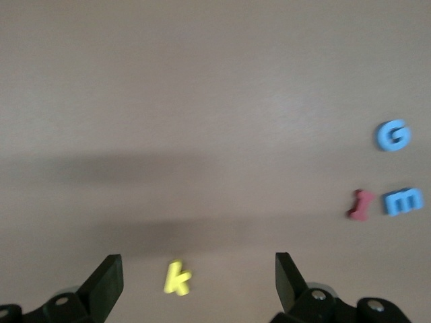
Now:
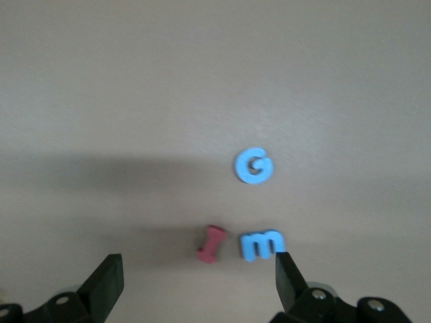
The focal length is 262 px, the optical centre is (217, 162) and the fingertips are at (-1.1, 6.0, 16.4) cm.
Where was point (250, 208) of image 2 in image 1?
[391, 171]
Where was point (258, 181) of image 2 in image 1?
[398, 148]
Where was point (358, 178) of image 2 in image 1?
out of view
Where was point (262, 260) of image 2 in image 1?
[404, 214]
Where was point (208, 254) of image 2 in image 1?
[361, 213]
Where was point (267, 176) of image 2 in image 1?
[406, 142]
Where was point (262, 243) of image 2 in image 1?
[404, 200]
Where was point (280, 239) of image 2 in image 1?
[420, 194]
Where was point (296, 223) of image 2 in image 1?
out of view
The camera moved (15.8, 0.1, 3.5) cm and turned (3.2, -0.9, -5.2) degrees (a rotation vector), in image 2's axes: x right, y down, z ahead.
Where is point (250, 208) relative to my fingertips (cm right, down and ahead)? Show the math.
Same point in image 1: (391, 171)
Lens distortion: small
Corrected for the turn = (391, 171) rotated by (-3.2, 0.9, 5.2) degrees = (396, 202)
Parallax in x = 396 − 250 = 146 px
Pixels from centre = 396 − 217 = 179 px
Depth = (focal length × move right − pixels from centre × move ahead) ÷ parallax = (262 × 15.8 − 179 × 3.5) ÷ 146 = (4139.6 − 626.5) ÷ 146 = 3513.1 ÷ 146 = 24.1 cm
Right of the camera = (x − centre x) × depth ÷ focal length = (250 − 217) × 24.1 ÷ 262 = 3.0 cm
Down from the camera = (y − centre y) × depth ÷ focal length = (208 − 162) × 24.1 ÷ 262 = 4.2 cm
From the fingertips = (right, down, depth) − fingertips = (3.0, 4.2, 24.1) − (-1.1, 6.0, 16.4) = (4.1, -1.8, 7.7) cm
Between the fingers? no
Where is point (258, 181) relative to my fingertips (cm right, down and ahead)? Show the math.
Same point in image 1: (398, 148)
Lens distortion: small
Corrected for the turn = (398, 148) rotated by (-3.2, 0.9, 5.2) degrees = (404, 179)
Parallax in x = 404 − 258 = 146 px
Pixels from centre = 404 − 217 = 187 px
Depth = (focal length × move right − pixels from centre × move ahead) ÷ parallax = (262 × 15.8 − 187 × 3.5) ÷ 146 = (4139.6 − 654.5) ÷ 146 = 3485.1 ÷ 146 = 23.9 cm
Right of the camera = (x − centre x) × depth ÷ focal length = (258 − 217) × 23.9 ÷ 262 = 3.7 cm
Down from the camera = (y − centre y) × depth ÷ focal length = (181 − 162) × 23.9 ÷ 262 = 1.7 cm
From the fingertips = (right, down, depth) − fingertips = (3.7, 1.7, 23.9) − (-1.1, 6.0, 16.4) = (4.8, -4.3, 7.5) cm
Between the fingers? no
